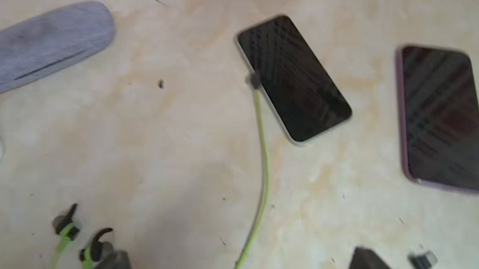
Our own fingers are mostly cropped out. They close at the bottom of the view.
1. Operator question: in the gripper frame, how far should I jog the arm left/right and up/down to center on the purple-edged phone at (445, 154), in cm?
19.0 cm right; 8.0 cm down
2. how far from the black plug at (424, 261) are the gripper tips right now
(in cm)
21.9 cm
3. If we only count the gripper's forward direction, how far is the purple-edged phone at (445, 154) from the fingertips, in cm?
16.0 cm
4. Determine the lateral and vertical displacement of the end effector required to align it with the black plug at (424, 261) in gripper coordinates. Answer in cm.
14.9 cm right; 13.0 cm down
